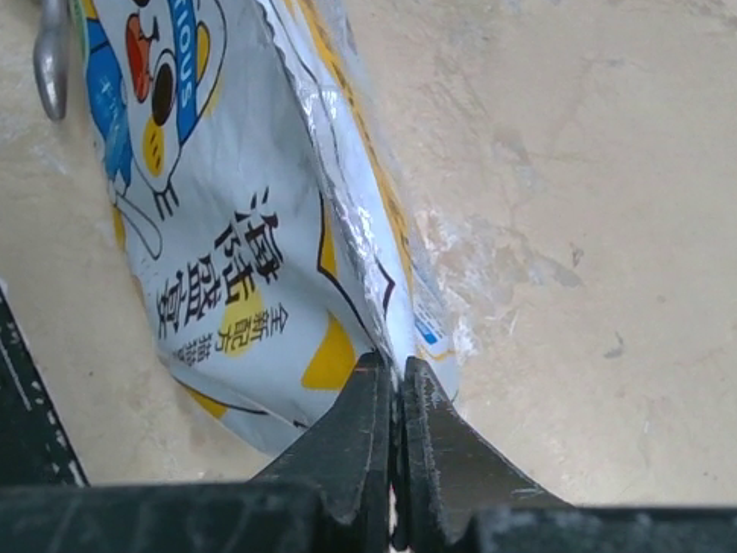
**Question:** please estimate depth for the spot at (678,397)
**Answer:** 17.4in

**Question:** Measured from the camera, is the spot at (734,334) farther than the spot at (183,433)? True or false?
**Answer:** true

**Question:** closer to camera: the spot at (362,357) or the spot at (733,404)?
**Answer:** the spot at (362,357)

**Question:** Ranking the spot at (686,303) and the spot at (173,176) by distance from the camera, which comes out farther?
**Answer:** the spot at (686,303)

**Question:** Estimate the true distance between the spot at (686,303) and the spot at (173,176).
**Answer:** 15.2in

